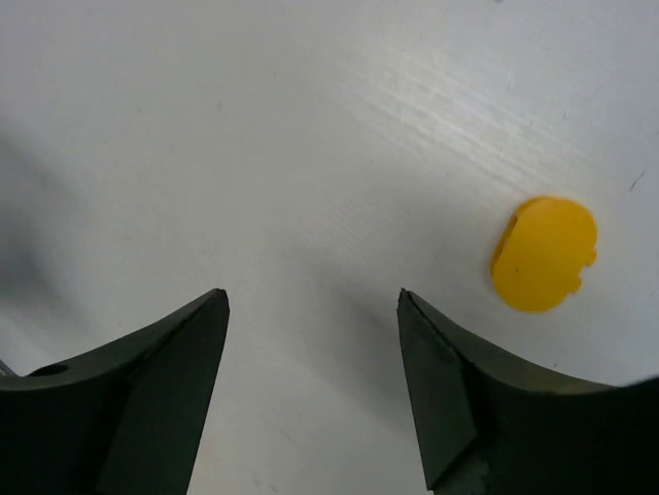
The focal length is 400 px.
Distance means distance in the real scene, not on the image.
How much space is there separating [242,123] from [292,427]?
23.2 cm

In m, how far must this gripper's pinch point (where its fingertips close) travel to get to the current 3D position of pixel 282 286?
0.15

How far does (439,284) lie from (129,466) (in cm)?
21.4

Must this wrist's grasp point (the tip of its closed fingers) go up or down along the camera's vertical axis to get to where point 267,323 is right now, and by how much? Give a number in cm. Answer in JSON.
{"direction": "down", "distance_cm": 3.6}

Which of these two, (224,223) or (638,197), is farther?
(224,223)

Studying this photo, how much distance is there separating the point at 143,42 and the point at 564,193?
1.008 feet

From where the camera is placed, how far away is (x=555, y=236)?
20.9 centimetres

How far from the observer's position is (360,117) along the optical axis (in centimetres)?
25.7

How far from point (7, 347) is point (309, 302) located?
0.34 m

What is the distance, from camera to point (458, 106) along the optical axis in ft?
0.78

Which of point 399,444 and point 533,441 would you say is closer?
point 533,441

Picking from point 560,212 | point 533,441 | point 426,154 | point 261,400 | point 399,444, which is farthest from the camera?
point 261,400

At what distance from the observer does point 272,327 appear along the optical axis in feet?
1.00

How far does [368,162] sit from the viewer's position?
0.26 m

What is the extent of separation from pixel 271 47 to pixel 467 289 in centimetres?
20.4

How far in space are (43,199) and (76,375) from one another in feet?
1.19

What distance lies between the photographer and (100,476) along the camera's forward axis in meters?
0.07

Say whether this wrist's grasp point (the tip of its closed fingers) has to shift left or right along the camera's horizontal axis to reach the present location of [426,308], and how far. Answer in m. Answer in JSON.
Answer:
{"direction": "right", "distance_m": 0.036}

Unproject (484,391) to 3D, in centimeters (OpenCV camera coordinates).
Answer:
(2.6, 2.3, 6.7)

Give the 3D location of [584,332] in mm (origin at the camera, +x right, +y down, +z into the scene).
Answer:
(152, 47, 238)

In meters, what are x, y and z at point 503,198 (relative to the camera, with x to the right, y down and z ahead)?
(0.103, -0.033, 0.240)

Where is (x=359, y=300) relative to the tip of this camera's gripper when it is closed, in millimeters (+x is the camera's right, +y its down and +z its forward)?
(27, 16, 129)

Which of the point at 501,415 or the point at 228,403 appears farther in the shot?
the point at 228,403

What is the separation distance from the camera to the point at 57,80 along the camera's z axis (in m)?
0.33

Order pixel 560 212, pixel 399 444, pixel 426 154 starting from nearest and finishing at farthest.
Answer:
pixel 560 212 < pixel 426 154 < pixel 399 444

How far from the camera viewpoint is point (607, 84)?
214 millimetres

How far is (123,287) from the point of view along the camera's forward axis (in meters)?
0.34
